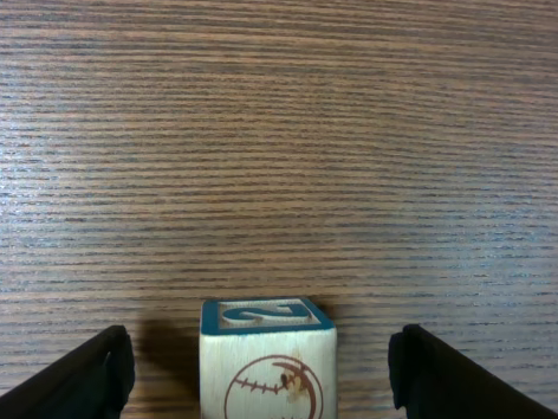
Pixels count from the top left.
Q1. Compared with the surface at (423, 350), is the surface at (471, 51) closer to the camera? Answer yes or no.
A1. No.

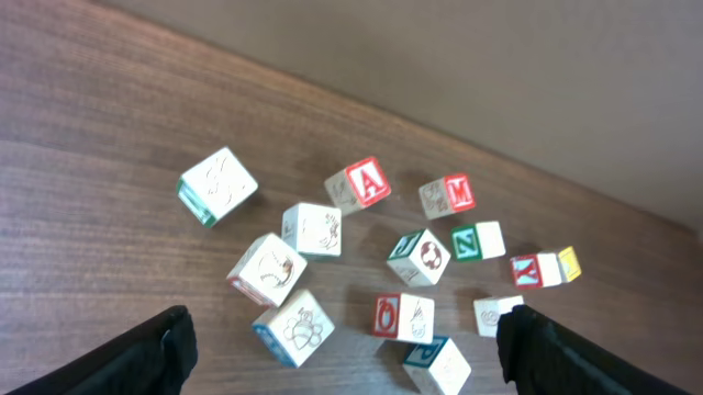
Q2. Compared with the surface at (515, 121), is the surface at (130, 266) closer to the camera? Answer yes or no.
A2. Yes.

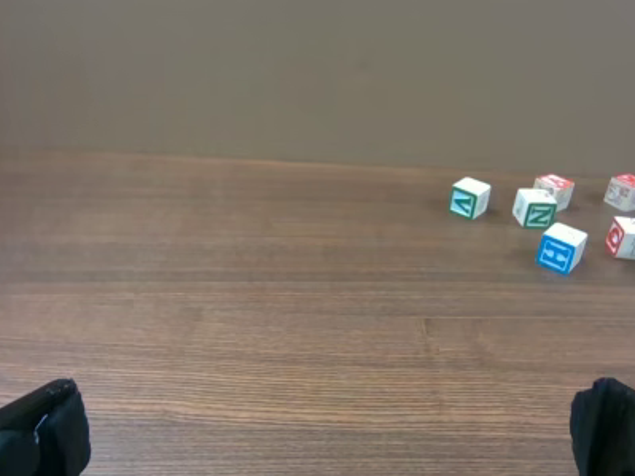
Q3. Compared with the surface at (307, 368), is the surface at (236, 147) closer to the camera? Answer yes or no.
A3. No.

